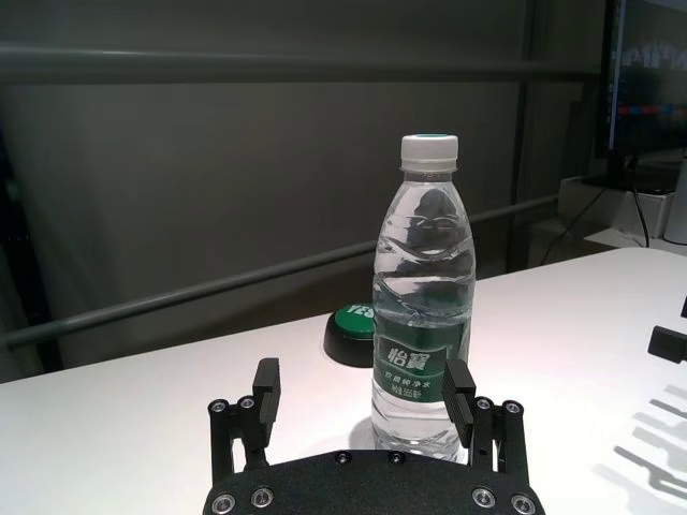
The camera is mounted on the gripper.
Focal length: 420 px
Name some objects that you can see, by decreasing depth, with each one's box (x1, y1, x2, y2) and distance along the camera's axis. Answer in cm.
white box: [558, 177, 674, 238], 104.6 cm
black computer monitor: [597, 0, 687, 193], 93.4 cm
green button: [335, 304, 374, 339], 43.4 cm
clear plastic water bottle: [371, 134, 476, 460], 24.4 cm

